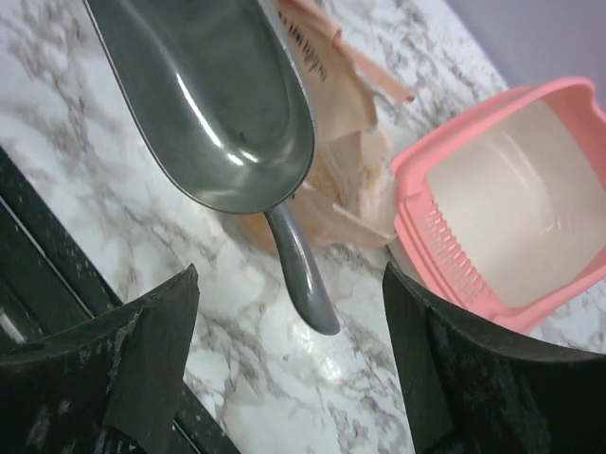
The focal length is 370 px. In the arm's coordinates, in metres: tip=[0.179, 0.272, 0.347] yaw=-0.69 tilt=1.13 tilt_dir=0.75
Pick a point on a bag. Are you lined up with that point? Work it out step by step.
Bag: at (356, 160)
Going straight down, the gripper lands at: (229, 307)
Error right in the picture ≈ 0.102 m
Error up in the picture ≈ 0.132 m
Picture right, in the arm's axes = (cos(yaw), sin(yaw)) = (cos(-0.69), sin(-0.69)) = (0.771, -0.637)
Picture up, in the arm's axes = (-sin(yaw), cos(yaw)) = (0.637, 0.771)
Move = error right * picture right + error up * picture up = 0.102 * (0.771, -0.637) + 0.132 * (0.637, 0.771) = (0.163, 0.037) m
Goal = tip + move = (0.179, 0.272) + (0.163, 0.037) = (0.342, 0.309) m
Distance to move = sqrt(0.163^2 + 0.037^2) = 0.167 m
Lined up (within 0.02 m)? 0.167 >= 0.02, so no
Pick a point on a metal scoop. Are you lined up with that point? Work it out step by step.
Metal scoop: at (204, 68)
Going straight down, the gripper lands at: (229, 307)
Error right in the picture ≈ -0.038 m
Error up in the picture ≈ 0.095 m
Picture right, in the arm's axes = (cos(yaw), sin(yaw)) = (cos(-0.69), sin(-0.69)) = (0.771, -0.637)
Picture up, in the arm's axes = (-sin(yaw), cos(yaw)) = (0.637, 0.771)
Move = error right * picture right + error up * picture up = -0.038 * (0.771, -0.637) + 0.095 * (0.637, 0.771) = (0.031, 0.097) m
Goal = tip + move = (0.179, 0.272) + (0.031, 0.097) = (0.210, 0.369) m
Distance to move = sqrt(0.031^2 + 0.097^2) = 0.102 m
Lined up (within 0.02 m)? 0.102 >= 0.02, so no
